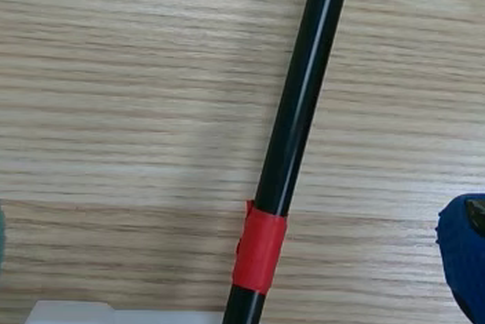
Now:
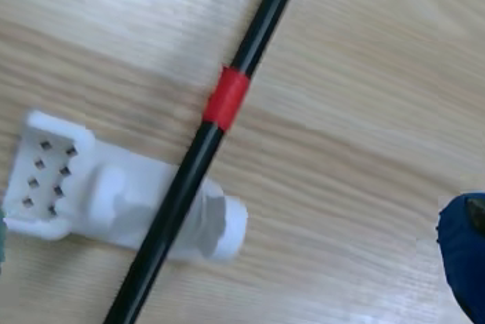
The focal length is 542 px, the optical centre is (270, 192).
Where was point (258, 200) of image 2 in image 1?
[330, 319]
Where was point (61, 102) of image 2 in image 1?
[65, 274]
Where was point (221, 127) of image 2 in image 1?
[260, 292]
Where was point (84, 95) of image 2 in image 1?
[90, 258]
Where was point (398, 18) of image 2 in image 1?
out of view
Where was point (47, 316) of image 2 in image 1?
out of view
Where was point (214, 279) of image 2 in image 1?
out of view
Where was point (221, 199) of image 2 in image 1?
out of view
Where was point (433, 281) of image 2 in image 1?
out of view
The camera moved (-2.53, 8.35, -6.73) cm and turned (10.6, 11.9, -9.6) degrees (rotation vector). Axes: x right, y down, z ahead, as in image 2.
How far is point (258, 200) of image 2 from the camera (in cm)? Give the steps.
In image 1: (330, 319)
Lens distortion: small
Without the rotation = (330, 319) rotated by (-10.6, -11.9, 9.6) degrees = (185, 431)
Parallax in y = 431 - 200 = 231 px
Pixels from centre = 431 - 192 = 239 px
Depth = (focal length * move down - pixels from centre * move ahead) / parallax = (542 * 8.35 - 239 * (-6.73)) / 231 = (4525.7 - (-1608.47)) / 231 = 6134.17 / 231 = 26.6 cm
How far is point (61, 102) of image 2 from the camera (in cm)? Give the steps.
In image 1: (65, 274)
Lens distortion: small
Without the rotation = (65, 274) rotated by (-10.6, -11.9, 9.6) degrees = (-112, 344)
Parallax in y = 344 - 102 = 242 px
Pixels from centre = 344 - 192 = 152 px
Depth = (focal length * move down - pixels from centre * move ahead) / parallax = (542 * 8.35 - 152 * (-6.73)) / 242 = (4525.7 - (-1022.96)) / 242 = 5548.66 / 242 = 22.9 cm
